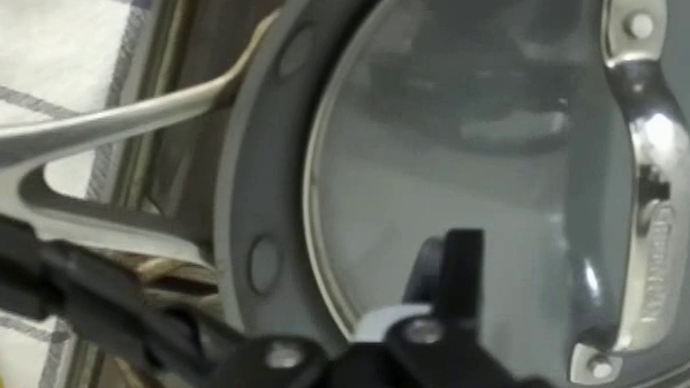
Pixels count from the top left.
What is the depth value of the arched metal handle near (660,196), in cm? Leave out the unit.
20.6
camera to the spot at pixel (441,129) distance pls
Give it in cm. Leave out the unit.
23.5
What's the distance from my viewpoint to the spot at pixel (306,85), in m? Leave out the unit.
0.214
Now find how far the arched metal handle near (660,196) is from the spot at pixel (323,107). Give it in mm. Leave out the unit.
89
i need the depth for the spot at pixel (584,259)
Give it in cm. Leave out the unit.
25.4
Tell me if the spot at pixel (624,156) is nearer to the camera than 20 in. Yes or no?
Yes
